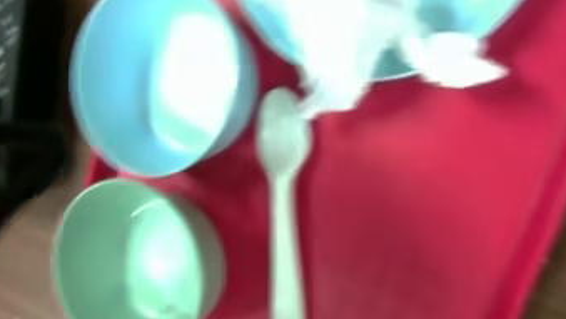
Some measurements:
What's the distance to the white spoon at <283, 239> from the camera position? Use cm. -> 34
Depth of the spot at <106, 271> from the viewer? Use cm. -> 39
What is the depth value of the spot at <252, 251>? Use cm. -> 36
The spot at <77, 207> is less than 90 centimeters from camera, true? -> Yes
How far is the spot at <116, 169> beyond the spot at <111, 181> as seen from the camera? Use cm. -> 6
